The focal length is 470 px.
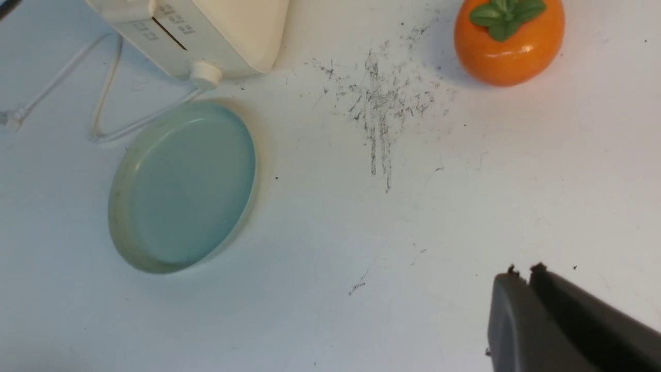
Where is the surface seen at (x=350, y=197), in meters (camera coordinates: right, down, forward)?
(0.010, 0.003, 0.422)

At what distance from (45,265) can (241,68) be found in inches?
13.39

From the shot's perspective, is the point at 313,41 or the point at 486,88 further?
the point at 313,41

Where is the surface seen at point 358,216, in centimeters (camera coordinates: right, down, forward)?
(1.6, 1.9, 41.3)

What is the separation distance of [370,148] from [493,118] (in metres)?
0.109

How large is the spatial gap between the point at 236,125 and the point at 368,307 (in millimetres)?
244

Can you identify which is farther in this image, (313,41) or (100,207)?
(100,207)

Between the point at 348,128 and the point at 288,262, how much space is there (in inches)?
5.42

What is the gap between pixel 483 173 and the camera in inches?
14.94

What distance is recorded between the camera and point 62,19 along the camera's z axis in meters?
0.726

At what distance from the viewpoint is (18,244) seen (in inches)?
23.43

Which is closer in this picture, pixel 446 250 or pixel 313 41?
pixel 446 250

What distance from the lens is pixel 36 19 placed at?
2.495 feet

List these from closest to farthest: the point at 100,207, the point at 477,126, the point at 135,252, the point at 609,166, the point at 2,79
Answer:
the point at 609,166, the point at 477,126, the point at 135,252, the point at 100,207, the point at 2,79

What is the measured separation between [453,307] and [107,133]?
0.476 meters

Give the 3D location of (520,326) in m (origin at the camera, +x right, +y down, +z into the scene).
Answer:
(0.034, 0.025, 0.088)

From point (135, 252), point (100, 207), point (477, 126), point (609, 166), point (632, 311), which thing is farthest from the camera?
point (100, 207)

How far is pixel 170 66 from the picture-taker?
0.493 metres

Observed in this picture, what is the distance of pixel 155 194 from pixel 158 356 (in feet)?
0.568

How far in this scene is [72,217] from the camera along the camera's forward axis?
568mm

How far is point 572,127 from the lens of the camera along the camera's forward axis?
36.2 cm

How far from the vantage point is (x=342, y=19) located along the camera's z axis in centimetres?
49.4

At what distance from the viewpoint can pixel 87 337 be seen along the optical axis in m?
0.497
